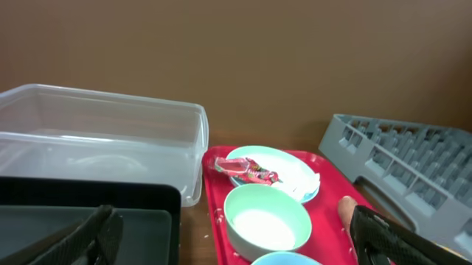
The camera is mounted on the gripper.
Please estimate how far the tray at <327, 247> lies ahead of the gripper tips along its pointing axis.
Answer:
6.6 inches along the approach axis.
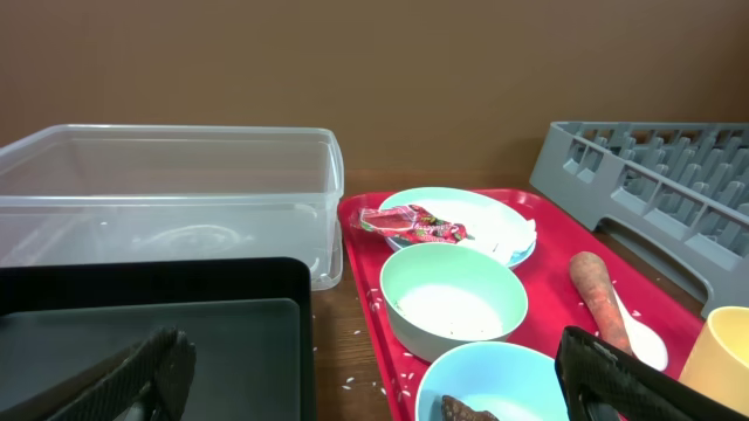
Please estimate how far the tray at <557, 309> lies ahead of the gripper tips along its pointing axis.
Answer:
8.4 inches along the approach axis.
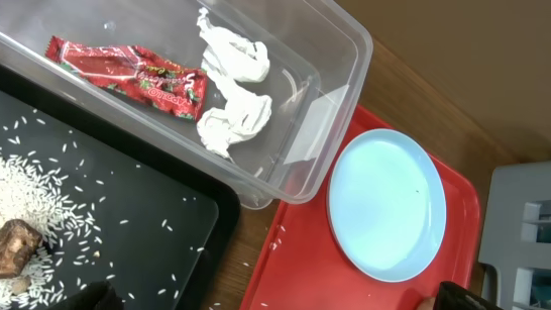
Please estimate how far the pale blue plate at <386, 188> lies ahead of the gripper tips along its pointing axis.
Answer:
11.9 inches along the approach axis.
